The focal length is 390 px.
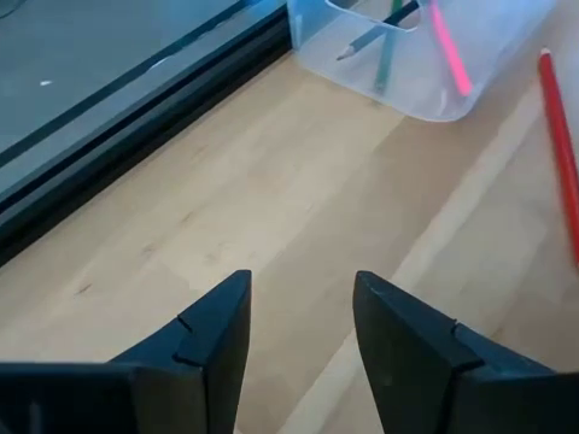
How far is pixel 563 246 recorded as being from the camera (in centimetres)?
19.0

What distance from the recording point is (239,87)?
260mm

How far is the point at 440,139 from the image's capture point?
23.2 centimetres

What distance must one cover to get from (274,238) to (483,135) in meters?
0.140

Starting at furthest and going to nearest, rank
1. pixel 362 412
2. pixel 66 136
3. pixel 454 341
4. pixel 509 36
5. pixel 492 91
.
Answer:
1. pixel 509 36
2. pixel 492 91
3. pixel 66 136
4. pixel 362 412
5. pixel 454 341

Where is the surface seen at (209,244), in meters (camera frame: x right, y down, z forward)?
(-0.040, 0.014, 0.192)

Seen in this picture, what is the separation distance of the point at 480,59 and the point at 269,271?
20.9 cm

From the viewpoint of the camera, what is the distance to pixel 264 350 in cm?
16.2

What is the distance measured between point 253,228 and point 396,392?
0.421 ft

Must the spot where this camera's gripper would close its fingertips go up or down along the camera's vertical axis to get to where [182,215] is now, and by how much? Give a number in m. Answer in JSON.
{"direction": "up", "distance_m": 0.021}

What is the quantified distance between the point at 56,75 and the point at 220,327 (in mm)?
2112

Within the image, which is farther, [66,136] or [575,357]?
[66,136]

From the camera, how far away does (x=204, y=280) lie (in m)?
0.181

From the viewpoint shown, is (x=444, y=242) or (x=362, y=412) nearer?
(x=362, y=412)

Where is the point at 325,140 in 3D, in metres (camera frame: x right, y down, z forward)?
(0.021, -0.045, 0.232)

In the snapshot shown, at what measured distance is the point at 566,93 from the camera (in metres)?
0.254

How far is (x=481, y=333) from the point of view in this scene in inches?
6.55

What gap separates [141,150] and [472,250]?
0.183 meters

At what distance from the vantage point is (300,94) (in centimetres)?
25.7

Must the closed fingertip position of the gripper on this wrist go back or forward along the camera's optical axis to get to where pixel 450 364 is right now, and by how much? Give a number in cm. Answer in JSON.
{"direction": "back", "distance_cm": 5.1}

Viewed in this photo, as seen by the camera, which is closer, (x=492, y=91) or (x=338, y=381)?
(x=338, y=381)

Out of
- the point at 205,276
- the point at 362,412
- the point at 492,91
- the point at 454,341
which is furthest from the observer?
the point at 492,91

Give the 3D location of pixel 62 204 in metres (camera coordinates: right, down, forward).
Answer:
(-0.119, -0.007, 0.197)

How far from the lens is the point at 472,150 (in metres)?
0.227

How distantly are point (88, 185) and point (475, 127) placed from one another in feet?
0.736

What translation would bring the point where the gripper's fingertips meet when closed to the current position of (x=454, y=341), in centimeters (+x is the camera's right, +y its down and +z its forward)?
(2.3, 0.1, -4.4)

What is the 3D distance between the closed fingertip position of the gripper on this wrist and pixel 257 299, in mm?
70
